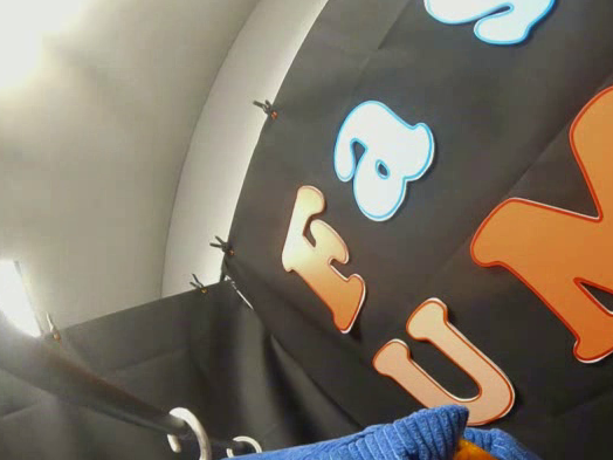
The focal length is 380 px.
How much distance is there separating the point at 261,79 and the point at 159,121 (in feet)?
2.266

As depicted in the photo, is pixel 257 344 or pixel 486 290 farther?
pixel 257 344

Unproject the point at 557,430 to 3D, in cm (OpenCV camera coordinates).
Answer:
(42.1, 40.4, 46.1)

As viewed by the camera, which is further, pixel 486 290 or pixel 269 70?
pixel 269 70

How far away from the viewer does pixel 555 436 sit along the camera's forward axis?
464 mm

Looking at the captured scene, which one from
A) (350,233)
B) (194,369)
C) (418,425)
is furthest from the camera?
(194,369)

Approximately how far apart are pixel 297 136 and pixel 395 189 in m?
0.371

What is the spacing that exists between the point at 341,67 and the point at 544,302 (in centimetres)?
69.4

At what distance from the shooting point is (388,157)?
0.683m

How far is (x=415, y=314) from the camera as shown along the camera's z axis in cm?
65.7

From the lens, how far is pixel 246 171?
49.01 inches

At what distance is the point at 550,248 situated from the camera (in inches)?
17.30

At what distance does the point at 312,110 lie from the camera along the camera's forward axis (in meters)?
0.876

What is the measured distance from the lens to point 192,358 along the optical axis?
1.033 meters

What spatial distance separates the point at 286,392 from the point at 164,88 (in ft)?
4.779

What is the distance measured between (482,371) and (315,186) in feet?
1.921

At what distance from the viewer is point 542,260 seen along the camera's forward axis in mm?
451

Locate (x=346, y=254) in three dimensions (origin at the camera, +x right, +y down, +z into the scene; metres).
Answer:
(0.086, 0.060, 0.802)

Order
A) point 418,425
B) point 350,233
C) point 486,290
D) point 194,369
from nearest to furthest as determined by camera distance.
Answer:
point 418,425 < point 486,290 < point 350,233 < point 194,369

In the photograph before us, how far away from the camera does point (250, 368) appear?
42.01 inches

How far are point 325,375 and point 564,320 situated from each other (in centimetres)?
68.3

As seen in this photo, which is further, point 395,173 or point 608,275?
point 395,173

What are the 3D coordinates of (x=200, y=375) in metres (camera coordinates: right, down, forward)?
(-0.334, 0.452, 0.992)
